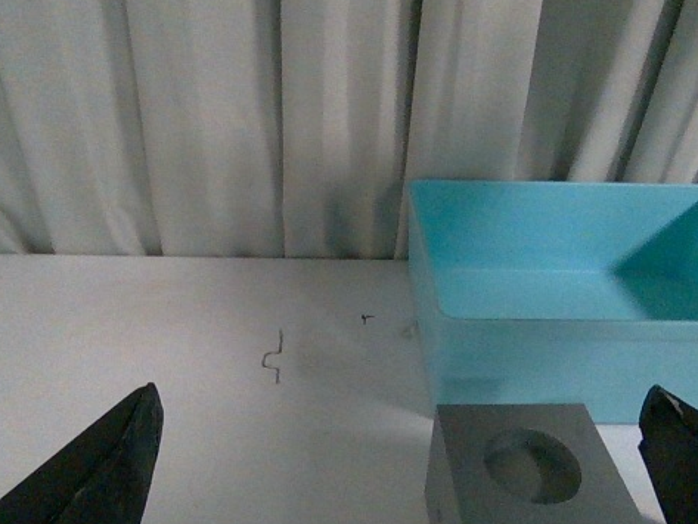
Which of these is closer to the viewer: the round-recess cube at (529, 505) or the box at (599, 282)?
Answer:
the round-recess cube
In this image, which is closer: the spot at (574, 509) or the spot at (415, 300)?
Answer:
the spot at (574, 509)
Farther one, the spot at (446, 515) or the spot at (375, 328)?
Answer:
the spot at (375, 328)
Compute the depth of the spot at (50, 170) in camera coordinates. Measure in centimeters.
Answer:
57.0 cm
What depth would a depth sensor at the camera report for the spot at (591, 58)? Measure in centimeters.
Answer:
54.3 cm
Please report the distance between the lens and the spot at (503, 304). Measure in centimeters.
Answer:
57.8 cm
